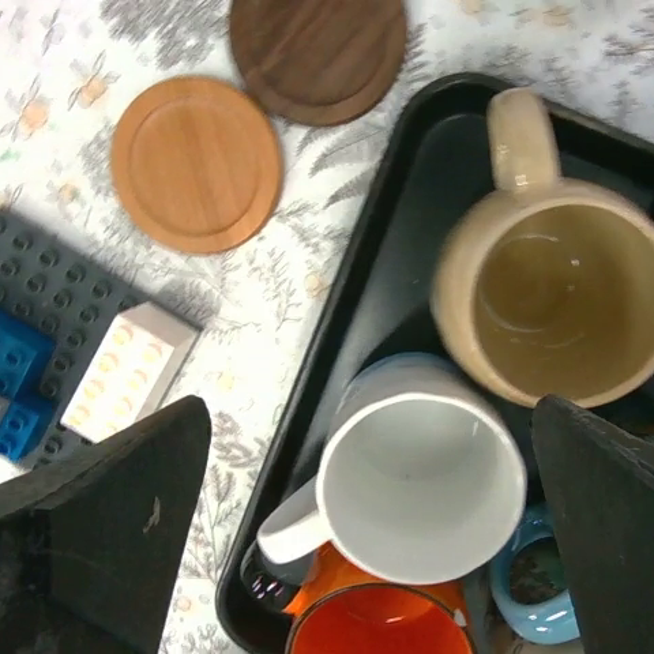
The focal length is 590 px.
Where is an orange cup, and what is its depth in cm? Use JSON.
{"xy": [361, 613], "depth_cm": 32.9}
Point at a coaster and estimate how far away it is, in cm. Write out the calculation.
Pixel: (196, 160)
Edges: (156, 84), (236, 244)
Span in pixels = sqrt((236 - 156)^2 + (244 - 84)^2) = 179 px
Real span: about 8.9 cm
Depth = focal length * real span / span in pixels = 590 * 8.9 / 179 = 29.3 cm
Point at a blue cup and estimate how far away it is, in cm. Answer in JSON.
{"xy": [542, 620], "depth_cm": 24.8}
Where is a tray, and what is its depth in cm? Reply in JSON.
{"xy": [433, 176], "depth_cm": 30.7}
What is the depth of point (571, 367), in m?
0.266
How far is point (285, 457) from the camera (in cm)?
33.5
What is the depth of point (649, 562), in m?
0.086
